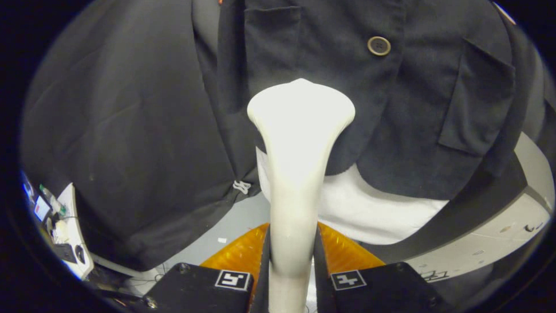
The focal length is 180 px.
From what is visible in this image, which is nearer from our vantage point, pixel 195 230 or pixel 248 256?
pixel 248 256

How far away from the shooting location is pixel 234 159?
4.050 feet

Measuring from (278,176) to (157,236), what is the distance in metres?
1.40

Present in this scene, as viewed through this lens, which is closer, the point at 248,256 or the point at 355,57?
the point at 248,256

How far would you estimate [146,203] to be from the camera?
0.86 meters

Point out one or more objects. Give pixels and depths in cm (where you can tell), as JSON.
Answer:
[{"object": "patch pocket", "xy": [477, 102]}, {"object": "dark jacket", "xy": [359, 57], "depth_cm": 13.1}, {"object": "large dark cloth", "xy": [118, 131]}, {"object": "white garment", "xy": [381, 211]}, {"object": "pale garment steamer", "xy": [296, 172], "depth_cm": 12.6}]

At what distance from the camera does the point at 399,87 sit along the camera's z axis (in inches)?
5.51

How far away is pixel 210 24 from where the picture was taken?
0.52 metres

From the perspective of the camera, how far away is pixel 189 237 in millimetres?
1103

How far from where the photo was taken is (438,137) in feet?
0.47

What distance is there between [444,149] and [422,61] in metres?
0.12

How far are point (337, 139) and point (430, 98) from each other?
0.382 feet

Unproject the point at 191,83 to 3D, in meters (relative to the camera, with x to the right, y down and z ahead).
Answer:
(-0.402, -0.369, 0.711)

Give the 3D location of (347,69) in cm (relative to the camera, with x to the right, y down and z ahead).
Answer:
(6.4, -9.3, 14.5)

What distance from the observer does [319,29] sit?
126 mm

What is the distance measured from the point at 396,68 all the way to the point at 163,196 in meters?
1.23

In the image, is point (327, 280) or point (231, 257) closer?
point (327, 280)

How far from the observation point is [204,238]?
1108 millimetres
